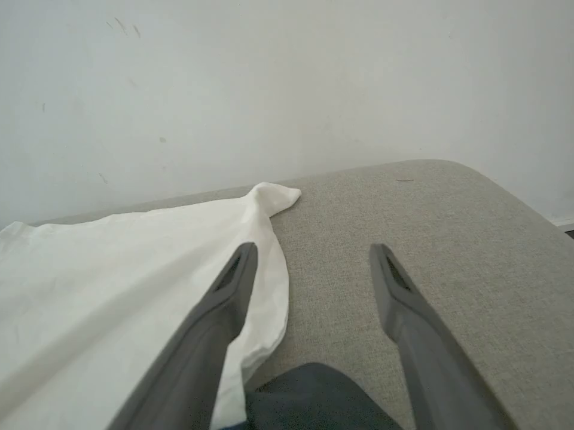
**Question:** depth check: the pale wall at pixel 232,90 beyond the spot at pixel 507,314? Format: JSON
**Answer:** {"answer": true}

